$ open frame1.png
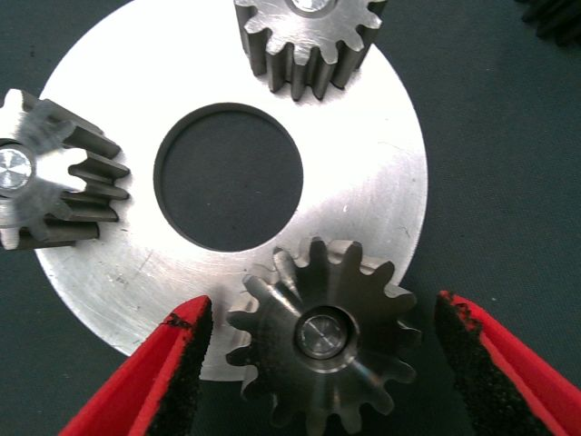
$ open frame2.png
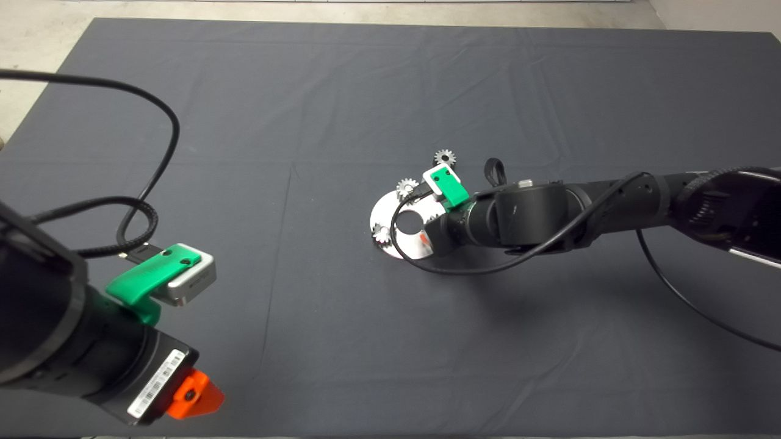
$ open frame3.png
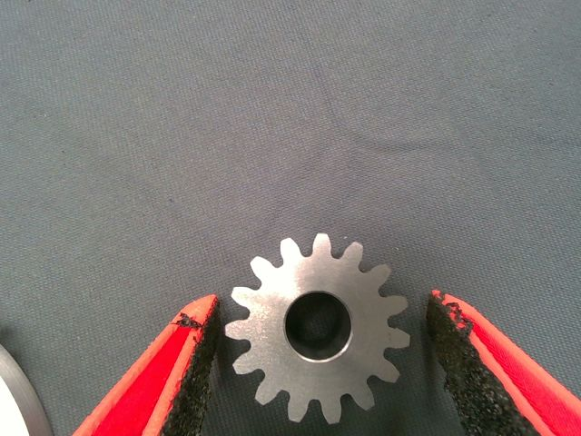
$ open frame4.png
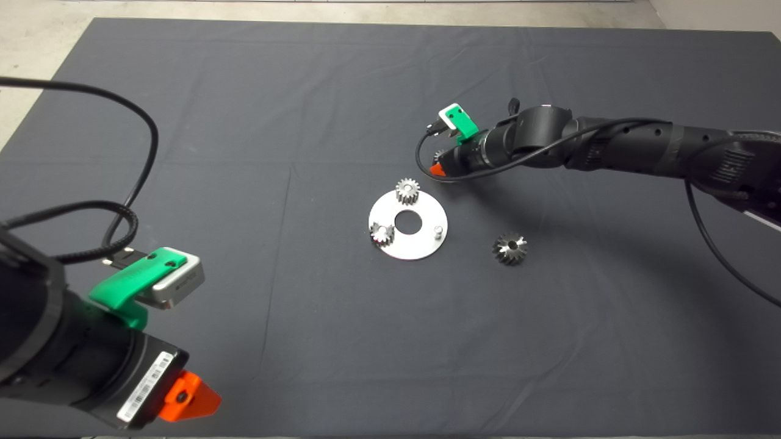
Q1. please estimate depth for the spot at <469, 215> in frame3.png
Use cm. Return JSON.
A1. {"value_cm": 11.1}

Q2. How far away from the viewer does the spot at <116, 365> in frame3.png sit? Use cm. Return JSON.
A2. {"value_cm": 10.4}

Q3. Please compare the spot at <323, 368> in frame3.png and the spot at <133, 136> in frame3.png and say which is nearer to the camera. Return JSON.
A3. {"value": "spot at <323, 368> in frame3.png"}

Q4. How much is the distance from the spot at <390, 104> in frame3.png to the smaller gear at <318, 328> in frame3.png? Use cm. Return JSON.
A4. {"value_cm": 7.6}

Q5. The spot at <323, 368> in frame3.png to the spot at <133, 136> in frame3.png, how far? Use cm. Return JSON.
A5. {"value_cm": 9.1}

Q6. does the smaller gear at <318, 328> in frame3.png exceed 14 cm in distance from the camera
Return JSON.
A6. {"value": false}

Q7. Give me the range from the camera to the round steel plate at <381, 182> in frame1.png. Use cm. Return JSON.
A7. {"value_cm": 12.2}

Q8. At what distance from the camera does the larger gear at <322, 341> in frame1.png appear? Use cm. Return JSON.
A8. {"value_cm": 8.8}

